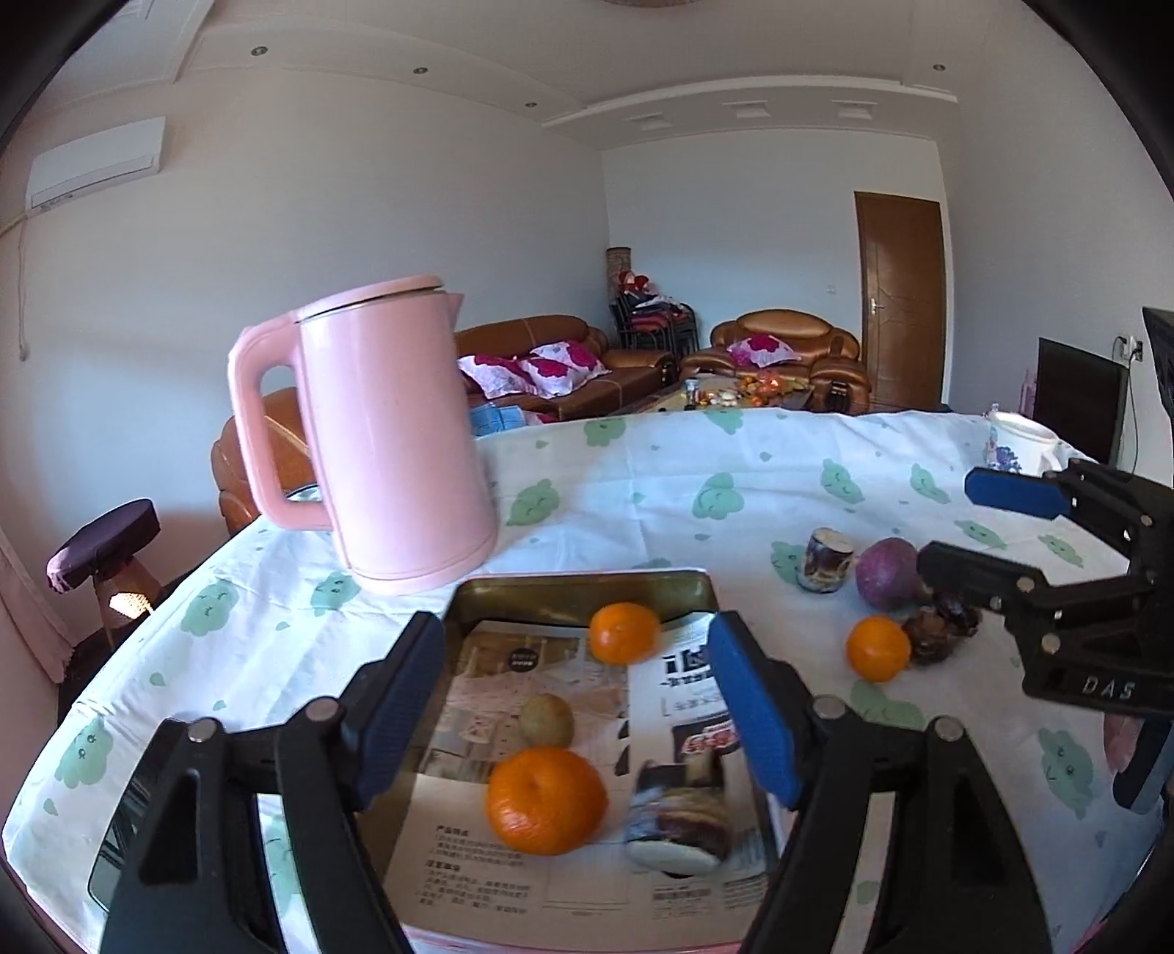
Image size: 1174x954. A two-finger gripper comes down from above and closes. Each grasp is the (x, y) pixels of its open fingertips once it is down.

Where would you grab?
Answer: [[769, 570], [860, 551]]

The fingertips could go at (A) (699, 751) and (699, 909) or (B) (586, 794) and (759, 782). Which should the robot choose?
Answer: A

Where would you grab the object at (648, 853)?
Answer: [[614, 876], [737, 774]]

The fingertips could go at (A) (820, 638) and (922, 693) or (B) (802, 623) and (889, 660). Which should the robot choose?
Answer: A

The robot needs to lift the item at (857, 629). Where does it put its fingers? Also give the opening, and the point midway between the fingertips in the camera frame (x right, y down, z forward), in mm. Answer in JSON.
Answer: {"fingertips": [[828, 642], [918, 679]], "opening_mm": 62, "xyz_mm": [169, 90, 200]}

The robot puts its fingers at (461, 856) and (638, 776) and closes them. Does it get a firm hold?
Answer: No

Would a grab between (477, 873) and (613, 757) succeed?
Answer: Yes

